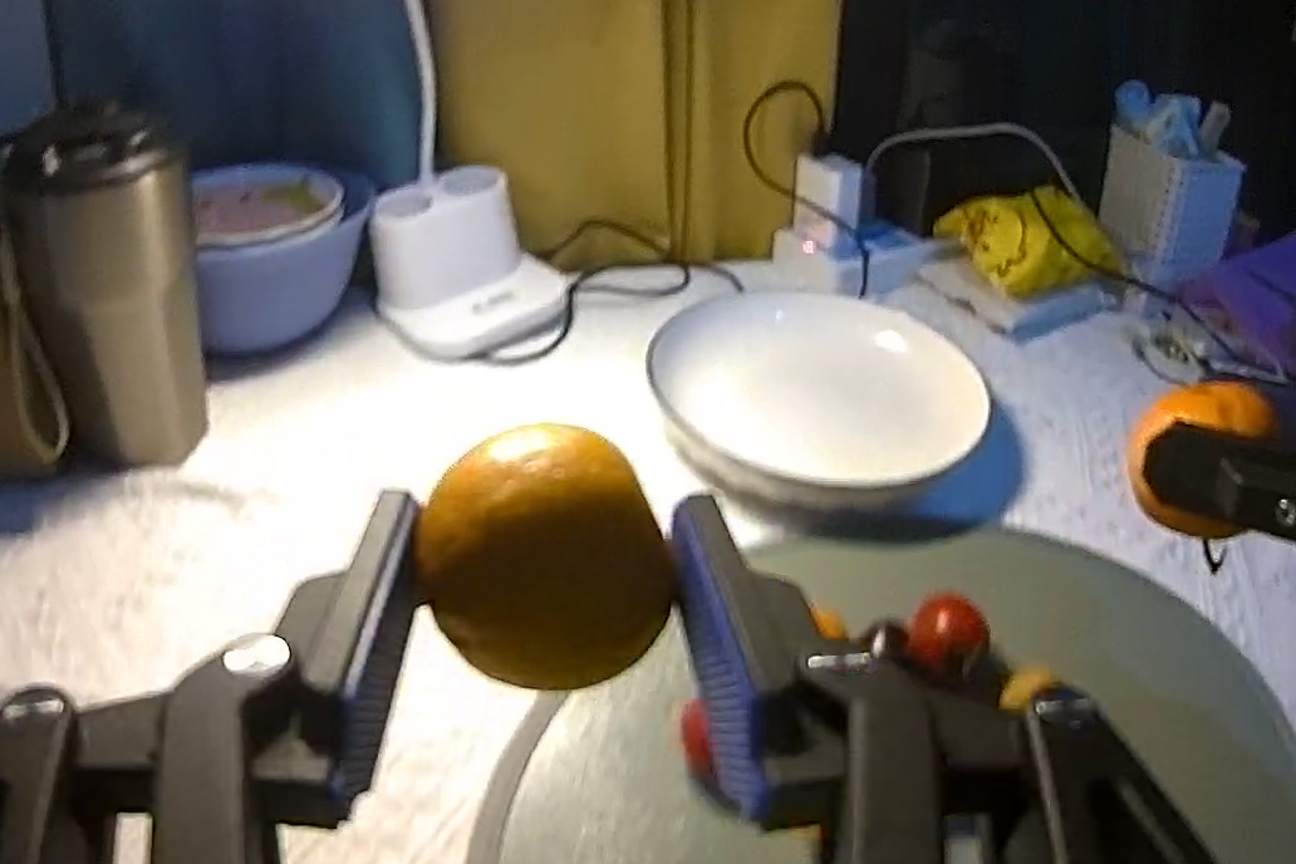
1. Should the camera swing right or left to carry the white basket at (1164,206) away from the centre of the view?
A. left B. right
A. left
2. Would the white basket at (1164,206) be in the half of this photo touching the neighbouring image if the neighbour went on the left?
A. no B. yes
A. no
